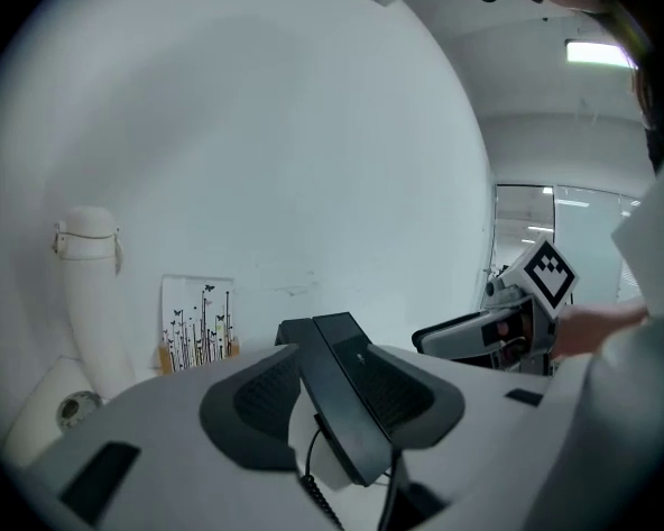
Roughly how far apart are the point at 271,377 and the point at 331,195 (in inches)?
10.74

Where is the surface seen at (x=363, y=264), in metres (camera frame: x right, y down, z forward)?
(0.067, -0.002, 0.353)

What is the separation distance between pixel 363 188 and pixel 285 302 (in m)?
0.263

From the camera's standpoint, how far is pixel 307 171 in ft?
0.811

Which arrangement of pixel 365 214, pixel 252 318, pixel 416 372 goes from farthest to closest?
pixel 365 214 > pixel 252 318 > pixel 416 372

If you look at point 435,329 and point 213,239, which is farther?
point 213,239

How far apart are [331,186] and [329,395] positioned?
296 millimetres

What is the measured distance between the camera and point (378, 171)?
1.109ft

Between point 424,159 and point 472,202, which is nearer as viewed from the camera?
point 424,159

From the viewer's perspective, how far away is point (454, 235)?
2.349 ft

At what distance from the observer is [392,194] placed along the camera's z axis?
375 mm

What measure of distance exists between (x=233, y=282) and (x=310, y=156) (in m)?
0.224

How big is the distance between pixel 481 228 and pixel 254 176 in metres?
1.866

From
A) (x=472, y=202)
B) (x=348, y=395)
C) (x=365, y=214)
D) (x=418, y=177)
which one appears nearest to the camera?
(x=348, y=395)

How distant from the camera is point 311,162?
24.8 cm

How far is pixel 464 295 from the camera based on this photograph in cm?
108.4

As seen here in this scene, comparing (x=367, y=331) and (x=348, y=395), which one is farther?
(x=367, y=331)

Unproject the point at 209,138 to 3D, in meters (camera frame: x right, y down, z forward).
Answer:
(-0.158, -0.164, 0.159)

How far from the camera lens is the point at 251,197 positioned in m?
0.208

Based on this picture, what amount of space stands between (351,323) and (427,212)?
18.31 inches

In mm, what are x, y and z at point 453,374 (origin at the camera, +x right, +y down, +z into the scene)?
(55, 49, 59)

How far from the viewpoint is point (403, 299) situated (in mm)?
479

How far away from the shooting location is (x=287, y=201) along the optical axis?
0.238 meters
